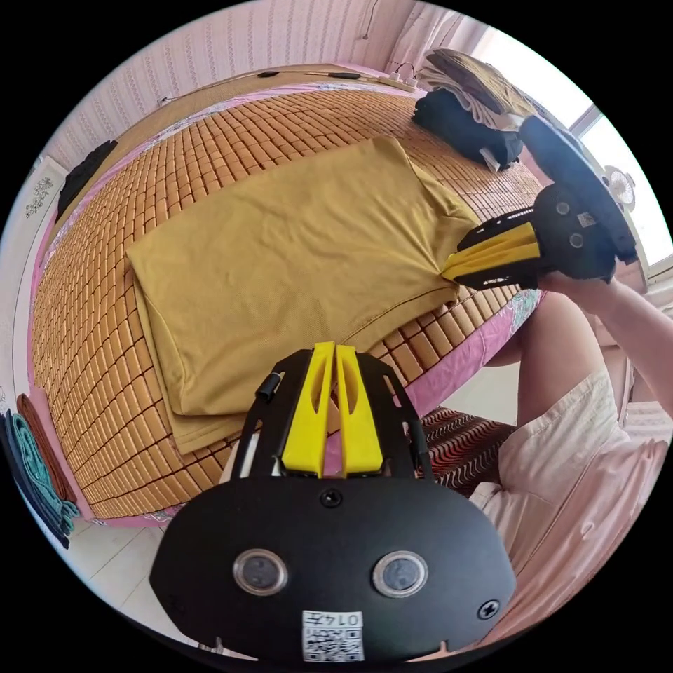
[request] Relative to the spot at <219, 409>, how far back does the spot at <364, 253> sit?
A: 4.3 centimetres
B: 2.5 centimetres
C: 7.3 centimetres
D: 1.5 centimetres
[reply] A
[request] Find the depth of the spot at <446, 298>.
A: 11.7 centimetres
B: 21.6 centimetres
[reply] B
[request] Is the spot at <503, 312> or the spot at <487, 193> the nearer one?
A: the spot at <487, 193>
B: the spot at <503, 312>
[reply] B
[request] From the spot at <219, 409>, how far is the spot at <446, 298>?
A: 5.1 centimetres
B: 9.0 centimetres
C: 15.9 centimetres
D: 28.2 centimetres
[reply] D
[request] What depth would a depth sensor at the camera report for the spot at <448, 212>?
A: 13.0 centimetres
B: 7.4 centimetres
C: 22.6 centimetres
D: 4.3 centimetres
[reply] C
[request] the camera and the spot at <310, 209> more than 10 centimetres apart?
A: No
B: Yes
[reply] B
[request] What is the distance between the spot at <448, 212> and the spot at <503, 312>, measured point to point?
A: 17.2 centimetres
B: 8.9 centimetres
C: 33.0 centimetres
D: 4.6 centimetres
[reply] A
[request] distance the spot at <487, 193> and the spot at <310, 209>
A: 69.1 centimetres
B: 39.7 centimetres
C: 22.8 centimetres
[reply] B
